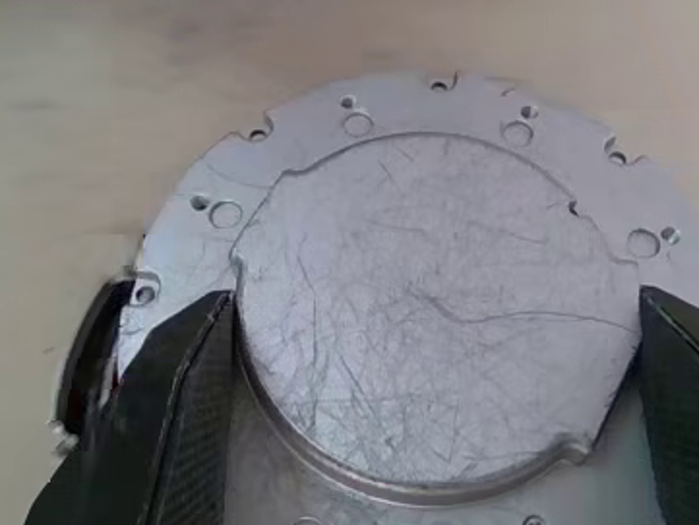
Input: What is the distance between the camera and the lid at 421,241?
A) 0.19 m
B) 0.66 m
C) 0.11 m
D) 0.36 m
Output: C
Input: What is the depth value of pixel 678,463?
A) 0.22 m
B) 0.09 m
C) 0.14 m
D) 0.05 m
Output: B
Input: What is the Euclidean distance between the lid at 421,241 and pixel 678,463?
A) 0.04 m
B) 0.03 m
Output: A
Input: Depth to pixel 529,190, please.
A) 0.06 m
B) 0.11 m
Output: B
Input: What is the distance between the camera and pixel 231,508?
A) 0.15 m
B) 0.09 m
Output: B
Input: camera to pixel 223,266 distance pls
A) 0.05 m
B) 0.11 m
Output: B
